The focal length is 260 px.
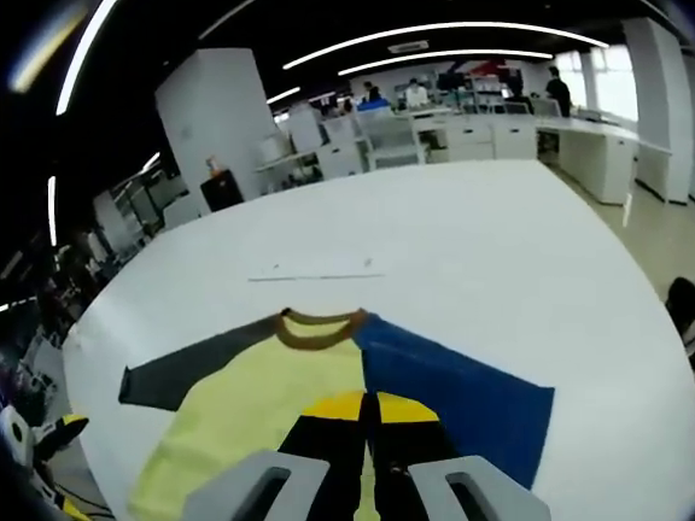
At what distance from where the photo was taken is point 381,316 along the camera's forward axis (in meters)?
0.314

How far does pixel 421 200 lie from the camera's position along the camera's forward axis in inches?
22.29

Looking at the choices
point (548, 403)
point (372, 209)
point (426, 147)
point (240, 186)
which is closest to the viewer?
point (548, 403)

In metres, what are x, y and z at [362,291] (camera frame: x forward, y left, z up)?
(0.366, -0.022, -0.044)

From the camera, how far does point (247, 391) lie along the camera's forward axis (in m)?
0.264

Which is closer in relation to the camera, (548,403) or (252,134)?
(548,403)

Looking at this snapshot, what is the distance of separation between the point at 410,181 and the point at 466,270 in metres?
0.447

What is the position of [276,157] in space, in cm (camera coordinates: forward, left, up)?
(244.5, 73.9, 107.1)

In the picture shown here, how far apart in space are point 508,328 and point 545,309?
5.7 centimetres

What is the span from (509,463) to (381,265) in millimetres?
322

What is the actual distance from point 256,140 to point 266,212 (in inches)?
101.46

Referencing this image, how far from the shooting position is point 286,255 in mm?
530

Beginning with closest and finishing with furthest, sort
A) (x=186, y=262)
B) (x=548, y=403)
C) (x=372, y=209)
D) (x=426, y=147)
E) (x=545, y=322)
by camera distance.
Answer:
(x=548, y=403) < (x=545, y=322) < (x=372, y=209) < (x=186, y=262) < (x=426, y=147)

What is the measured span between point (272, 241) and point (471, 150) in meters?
1.862

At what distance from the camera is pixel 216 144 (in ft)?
7.917

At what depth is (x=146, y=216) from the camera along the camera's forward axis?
375.2cm

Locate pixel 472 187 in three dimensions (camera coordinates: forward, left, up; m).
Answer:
(0.560, -0.303, 0.183)

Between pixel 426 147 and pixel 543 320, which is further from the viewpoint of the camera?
pixel 426 147

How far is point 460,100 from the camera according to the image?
159.85 inches

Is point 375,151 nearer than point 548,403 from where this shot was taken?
No

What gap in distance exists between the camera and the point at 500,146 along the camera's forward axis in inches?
65.24

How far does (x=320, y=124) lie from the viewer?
7.157 ft

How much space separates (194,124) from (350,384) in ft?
10.815
